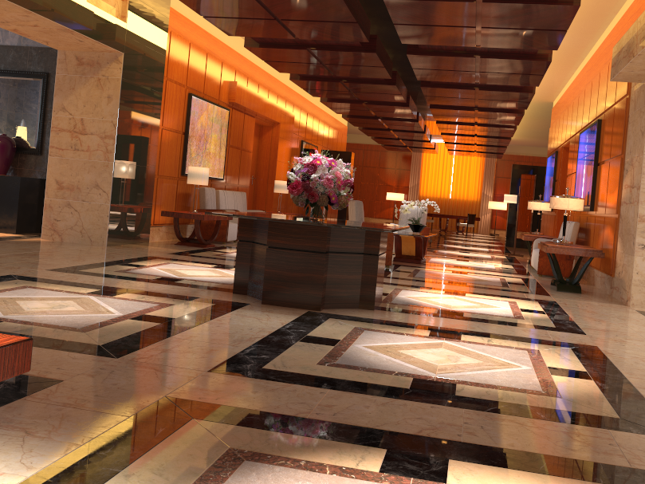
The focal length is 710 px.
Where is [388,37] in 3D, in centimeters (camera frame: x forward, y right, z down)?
(1345, 128, -395)

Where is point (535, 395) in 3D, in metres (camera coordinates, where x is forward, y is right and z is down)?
(3.82, 1.14, 0.82)

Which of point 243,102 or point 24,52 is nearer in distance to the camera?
point 24,52

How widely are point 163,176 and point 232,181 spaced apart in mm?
3322

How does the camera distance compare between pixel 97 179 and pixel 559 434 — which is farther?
pixel 97 179

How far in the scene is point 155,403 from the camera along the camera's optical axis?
3.10m

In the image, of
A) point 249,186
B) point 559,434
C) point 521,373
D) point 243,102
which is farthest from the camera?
point 249,186

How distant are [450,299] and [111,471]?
558 centimetres

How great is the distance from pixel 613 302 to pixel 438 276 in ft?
7.75

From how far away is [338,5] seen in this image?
8.38 meters

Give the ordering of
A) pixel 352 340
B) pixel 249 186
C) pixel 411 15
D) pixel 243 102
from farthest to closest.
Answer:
1. pixel 249 186
2. pixel 243 102
3. pixel 411 15
4. pixel 352 340

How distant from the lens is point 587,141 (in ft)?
39.2

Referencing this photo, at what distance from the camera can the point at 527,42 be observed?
9317 mm

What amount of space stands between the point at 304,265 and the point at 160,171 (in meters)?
6.26

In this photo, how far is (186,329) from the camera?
4732 millimetres

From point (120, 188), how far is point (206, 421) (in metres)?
7.84

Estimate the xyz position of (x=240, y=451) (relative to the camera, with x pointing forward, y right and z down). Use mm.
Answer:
(2626, -298, 761)

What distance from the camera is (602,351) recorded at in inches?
208

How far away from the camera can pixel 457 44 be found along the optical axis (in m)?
9.77

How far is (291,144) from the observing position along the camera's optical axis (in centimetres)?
1877

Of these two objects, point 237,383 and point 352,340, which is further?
point 352,340

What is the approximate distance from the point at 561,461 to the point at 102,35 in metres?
8.32

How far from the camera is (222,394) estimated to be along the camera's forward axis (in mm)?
3328
